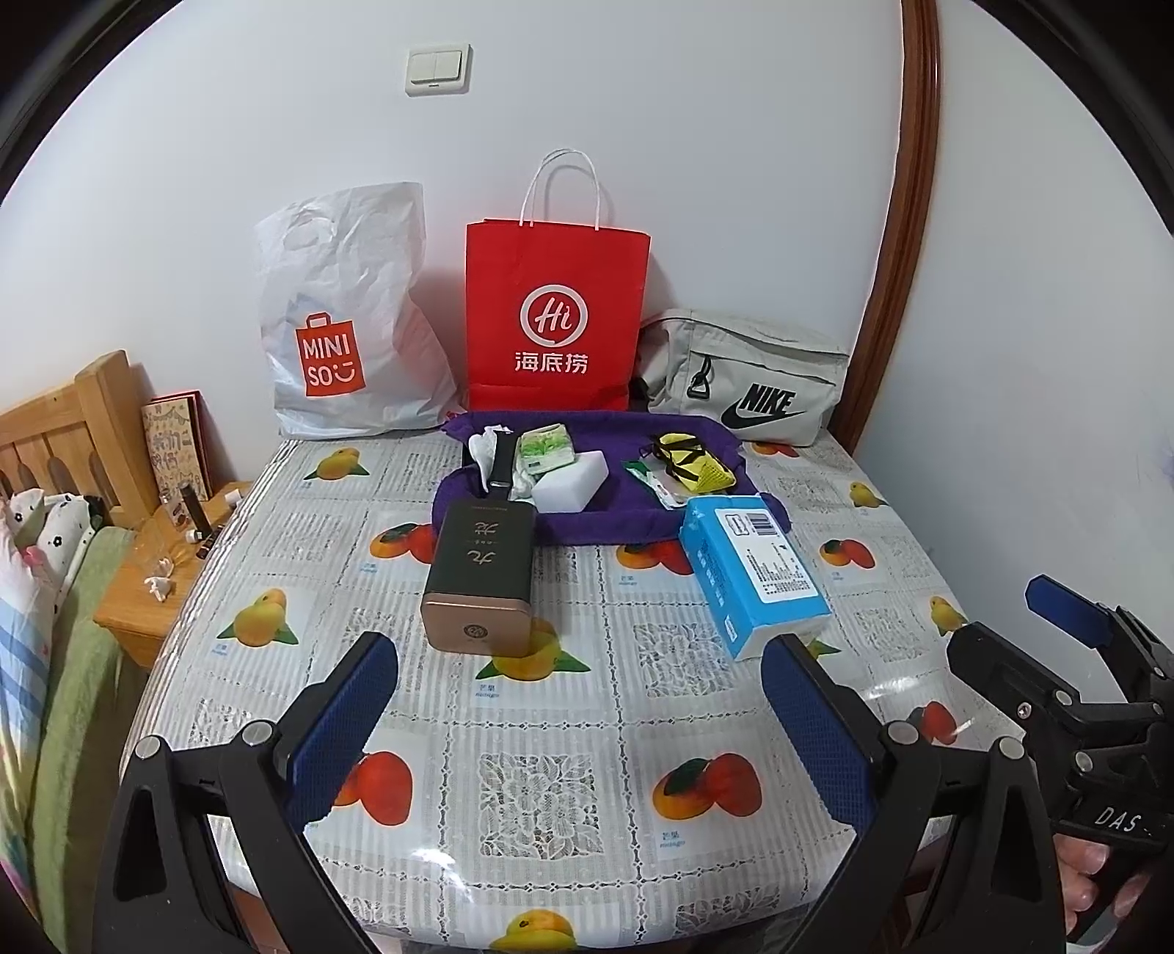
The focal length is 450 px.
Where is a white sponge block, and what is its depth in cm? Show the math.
Pixel: (569, 488)
Edges: (561, 467), (585, 505)
Apparent size = √((585 − 561)² + (505 − 467)²) = 45 px
Physical size ≈ 4.6 cm
Depth = focal length × physical size ÷ apparent size = 450 × 4.6 ÷ 45 = 46.0 cm
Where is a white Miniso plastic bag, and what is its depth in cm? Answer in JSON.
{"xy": [356, 359], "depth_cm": 45.4}
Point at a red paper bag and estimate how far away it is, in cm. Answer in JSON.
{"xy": [552, 293], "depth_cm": 51.4}
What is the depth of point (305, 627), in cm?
32.5
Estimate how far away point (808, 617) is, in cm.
33.2
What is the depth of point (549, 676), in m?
0.331
